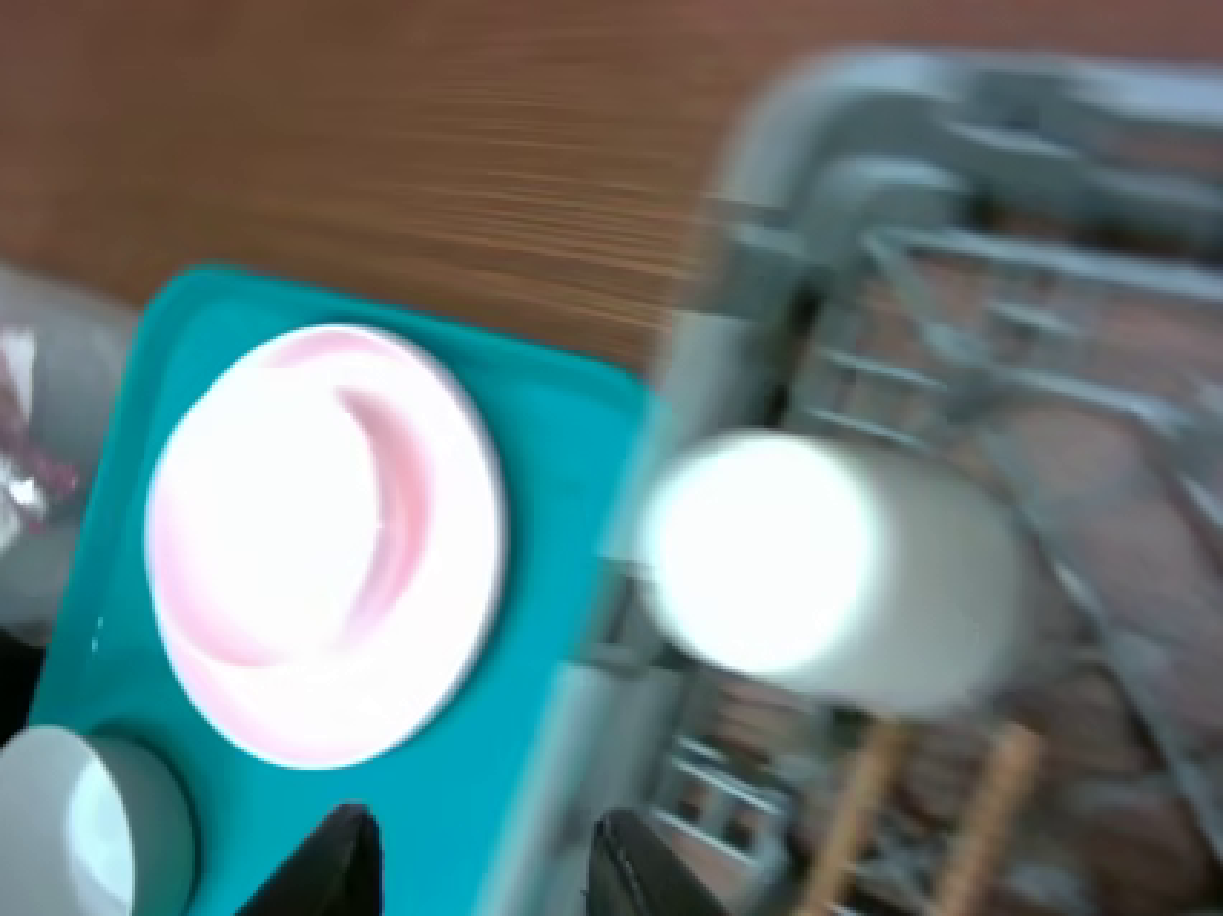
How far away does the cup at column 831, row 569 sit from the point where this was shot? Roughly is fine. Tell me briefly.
Looking through the camera, the cup at column 831, row 569 is about 204 millimetres away.
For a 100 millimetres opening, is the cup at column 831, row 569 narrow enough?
Yes.
